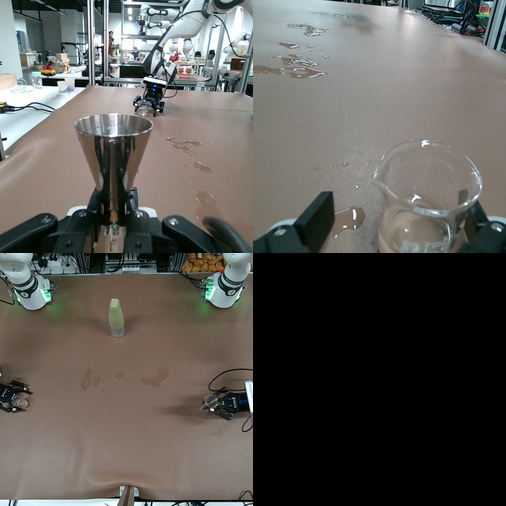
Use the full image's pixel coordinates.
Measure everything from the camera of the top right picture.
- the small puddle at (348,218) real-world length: 0.8 inches
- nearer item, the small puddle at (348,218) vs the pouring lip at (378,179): the small puddle
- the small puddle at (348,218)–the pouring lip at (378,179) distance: 1.4 inches
